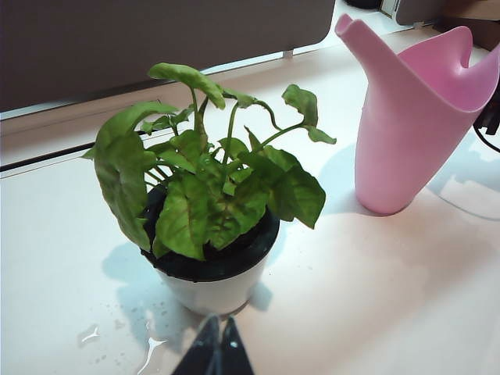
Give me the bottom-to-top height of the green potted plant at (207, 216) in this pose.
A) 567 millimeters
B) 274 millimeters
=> B)
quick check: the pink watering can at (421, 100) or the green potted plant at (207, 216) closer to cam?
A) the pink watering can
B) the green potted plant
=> B)
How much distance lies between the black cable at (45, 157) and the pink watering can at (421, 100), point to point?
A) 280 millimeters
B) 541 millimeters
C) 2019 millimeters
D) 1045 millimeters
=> B)
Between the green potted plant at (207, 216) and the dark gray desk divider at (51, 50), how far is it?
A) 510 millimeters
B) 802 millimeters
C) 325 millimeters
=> A)
